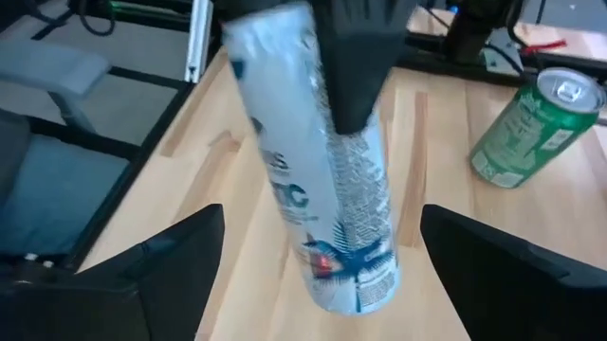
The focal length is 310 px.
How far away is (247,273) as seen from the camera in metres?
0.29

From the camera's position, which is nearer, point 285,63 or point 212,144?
point 285,63

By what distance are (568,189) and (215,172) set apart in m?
0.40

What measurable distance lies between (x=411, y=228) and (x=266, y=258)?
151 mm

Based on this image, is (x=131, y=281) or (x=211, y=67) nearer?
(x=131, y=281)

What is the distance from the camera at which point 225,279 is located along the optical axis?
28.6 centimetres

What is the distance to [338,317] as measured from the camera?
0.885ft

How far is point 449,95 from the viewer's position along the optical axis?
0.43 metres

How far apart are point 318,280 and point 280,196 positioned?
53 mm

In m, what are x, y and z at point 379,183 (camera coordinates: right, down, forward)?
(0.034, 0.007, 0.136)

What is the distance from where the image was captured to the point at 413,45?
47.5 cm

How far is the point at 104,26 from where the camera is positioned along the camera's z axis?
0.50 m

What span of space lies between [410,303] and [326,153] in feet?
0.72

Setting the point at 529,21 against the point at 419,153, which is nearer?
the point at 419,153

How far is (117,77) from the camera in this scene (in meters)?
0.45

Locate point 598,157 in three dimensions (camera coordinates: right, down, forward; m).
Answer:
(0.366, -0.011, 0.376)

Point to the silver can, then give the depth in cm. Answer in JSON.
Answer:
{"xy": [326, 180], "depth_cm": 12.8}

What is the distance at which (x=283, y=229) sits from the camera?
31.5 centimetres
